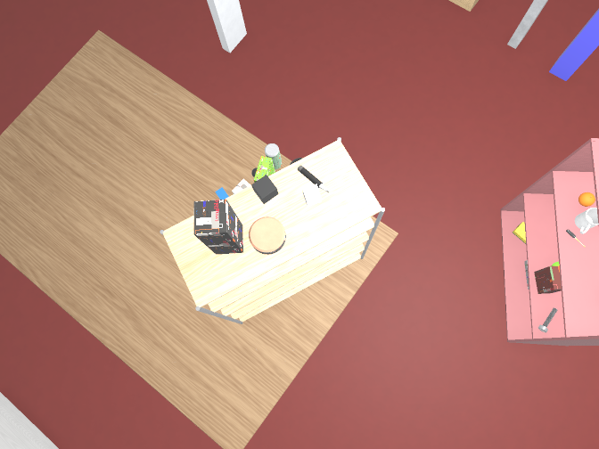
[request] Depth to the box at 217,226, please.
(a) 3.90 m
(b) 0.92 m
(c) 1.49 m
(d) 2.41 m
[reply] (b) 0.92 m
[request] Depth reading at the block at 312,195?
(a) 1.10 m
(b) 1.90 m
(c) 0.64 m
(d) 3.29 m
[reply] (a) 1.10 m
[request] Depth comparison between the point at 240,301 and the can at 274,154: which is farther?
(a) the point at 240,301
(b) the can at 274,154
[reply] (b) the can at 274,154
[request] When you look at this picture and think about how far things are from the camera, which would you say is nearer, the point at 233,294 or the point at 60,187?
(a) the point at 233,294
(b) the point at 60,187
[reply] (a) the point at 233,294
[request] Which of the point at 363,294 and the point at 198,205 is the camera farther from?
(a) the point at 198,205
(b) the point at 363,294
[reply] (b) the point at 363,294
[request] How do the point at 216,418 and the point at 234,217 compare, which is closer to the camera?
(a) the point at 216,418
(b) the point at 234,217
[reply] (b) the point at 234,217
